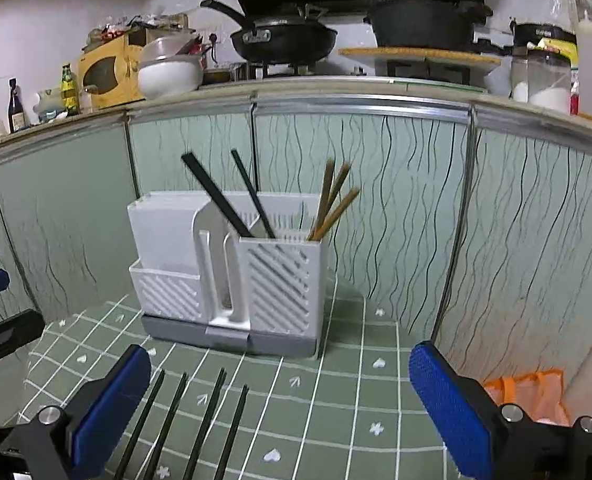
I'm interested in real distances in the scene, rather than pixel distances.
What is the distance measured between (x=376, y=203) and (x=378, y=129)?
0.481 feet

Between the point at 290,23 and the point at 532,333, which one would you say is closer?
the point at 532,333

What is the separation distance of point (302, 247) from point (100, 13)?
1609 millimetres

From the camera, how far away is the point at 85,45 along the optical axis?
1.027 meters

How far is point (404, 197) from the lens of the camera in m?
0.594

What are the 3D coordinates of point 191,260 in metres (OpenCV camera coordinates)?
(-0.120, 0.023, 0.358)

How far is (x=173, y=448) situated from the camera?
0.834ft

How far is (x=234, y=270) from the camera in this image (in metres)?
0.339

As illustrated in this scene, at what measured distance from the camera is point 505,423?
0.200 feet

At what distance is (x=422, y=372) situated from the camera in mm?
101

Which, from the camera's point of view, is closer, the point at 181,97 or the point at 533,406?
the point at 533,406

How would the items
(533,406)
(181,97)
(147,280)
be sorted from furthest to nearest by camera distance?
(181,97) > (533,406) > (147,280)

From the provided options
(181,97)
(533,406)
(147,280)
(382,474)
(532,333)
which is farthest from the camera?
(181,97)

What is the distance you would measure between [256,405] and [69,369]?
10.41 inches

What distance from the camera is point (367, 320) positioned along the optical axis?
44.0cm

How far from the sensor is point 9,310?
0.558m

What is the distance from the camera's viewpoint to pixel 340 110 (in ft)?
1.900

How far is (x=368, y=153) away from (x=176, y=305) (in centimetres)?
43.5

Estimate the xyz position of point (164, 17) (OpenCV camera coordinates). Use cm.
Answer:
(-48.8, -87.2, 94.9)

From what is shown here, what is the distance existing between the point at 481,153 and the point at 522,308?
0.330 metres

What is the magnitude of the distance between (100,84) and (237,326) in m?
1.193

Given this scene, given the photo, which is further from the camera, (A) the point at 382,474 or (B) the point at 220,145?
(B) the point at 220,145

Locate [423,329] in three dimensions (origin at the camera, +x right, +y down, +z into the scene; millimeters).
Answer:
(295, 201, 683)
